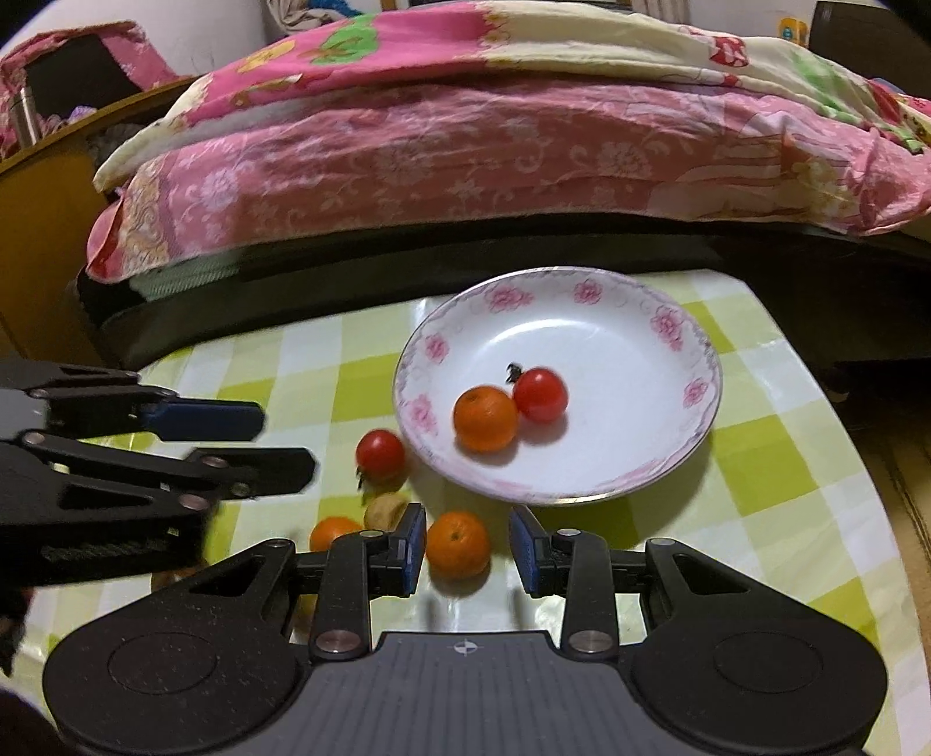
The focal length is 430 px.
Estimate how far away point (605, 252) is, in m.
0.310
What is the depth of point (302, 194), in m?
0.292
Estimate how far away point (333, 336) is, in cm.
33.1
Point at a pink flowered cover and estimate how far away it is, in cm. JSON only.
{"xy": [466, 157], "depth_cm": 27.8}
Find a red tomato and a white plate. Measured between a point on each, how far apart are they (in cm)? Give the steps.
Red tomato: pixel (542, 394), depth ≈ 22.5 cm
White plate: pixel (670, 326), depth ≈ 24.7 cm
Difference across the image ≈ 9.9 cm
Depth difference = 24.7 - 22.5 = 2.2 cm
Distance = √(difference across the image² + depth difference²) = √(9.9² + 2.2²) = 10.1 cm
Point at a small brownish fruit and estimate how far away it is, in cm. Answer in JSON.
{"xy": [386, 510], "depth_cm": 20.3}
